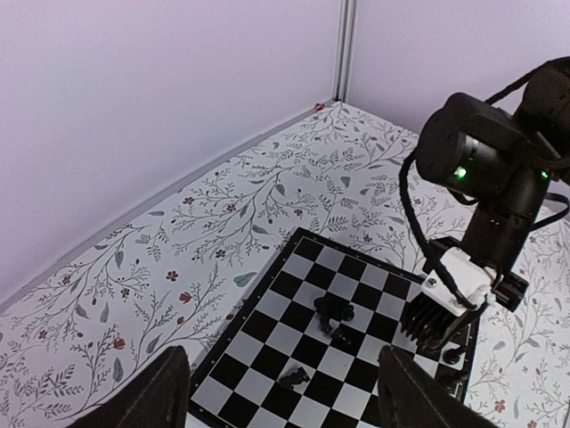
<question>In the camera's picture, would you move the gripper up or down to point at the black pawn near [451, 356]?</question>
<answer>down</answer>
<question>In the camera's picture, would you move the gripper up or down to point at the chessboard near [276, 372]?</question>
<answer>down</answer>
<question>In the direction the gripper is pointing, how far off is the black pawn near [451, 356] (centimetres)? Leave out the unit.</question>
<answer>12.2</answer>
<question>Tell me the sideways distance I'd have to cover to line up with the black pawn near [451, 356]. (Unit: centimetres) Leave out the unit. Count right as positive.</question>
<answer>+19.3</answer>
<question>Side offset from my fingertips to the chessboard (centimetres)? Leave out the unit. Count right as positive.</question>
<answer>-0.7</answer>
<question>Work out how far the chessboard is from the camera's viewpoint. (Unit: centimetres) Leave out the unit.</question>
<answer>28.7</answer>
